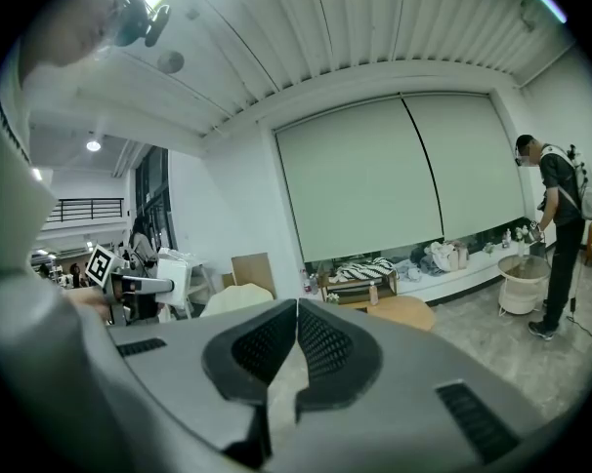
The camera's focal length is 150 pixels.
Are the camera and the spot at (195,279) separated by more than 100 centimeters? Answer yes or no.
yes
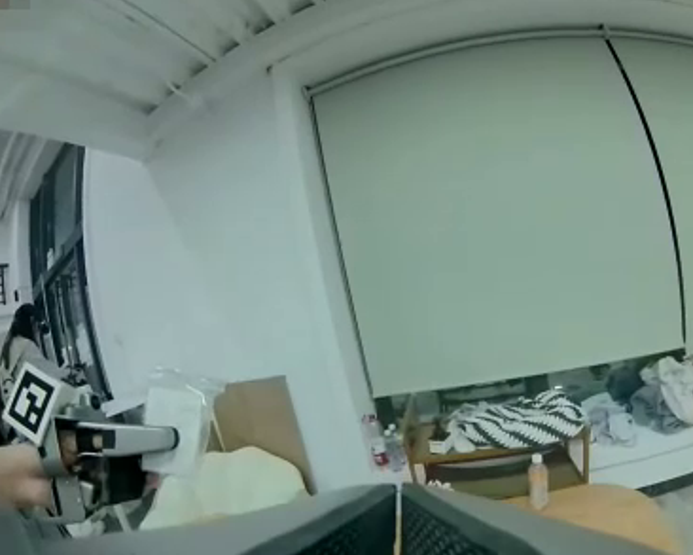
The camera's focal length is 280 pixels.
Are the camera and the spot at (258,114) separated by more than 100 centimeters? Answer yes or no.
yes
